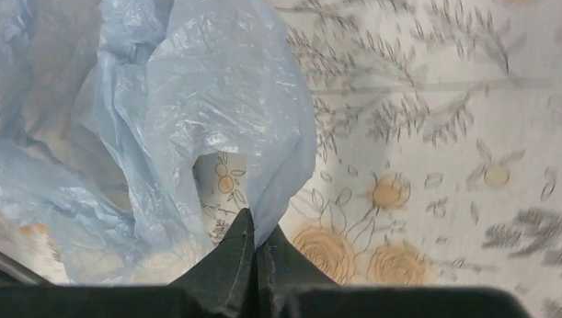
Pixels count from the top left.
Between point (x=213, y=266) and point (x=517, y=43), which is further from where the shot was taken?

Point (x=517, y=43).

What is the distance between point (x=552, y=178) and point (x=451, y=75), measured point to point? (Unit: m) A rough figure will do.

0.06 m.

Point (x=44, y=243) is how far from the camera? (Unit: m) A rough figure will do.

0.39 m.

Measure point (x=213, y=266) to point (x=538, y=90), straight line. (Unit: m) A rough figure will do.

0.15 m.

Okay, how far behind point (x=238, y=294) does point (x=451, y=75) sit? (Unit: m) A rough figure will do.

0.11 m.

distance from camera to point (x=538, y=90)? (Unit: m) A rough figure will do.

0.16 m.

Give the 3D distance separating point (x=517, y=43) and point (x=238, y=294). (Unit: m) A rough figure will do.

0.16 m.

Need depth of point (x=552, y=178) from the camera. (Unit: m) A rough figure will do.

0.16 m.

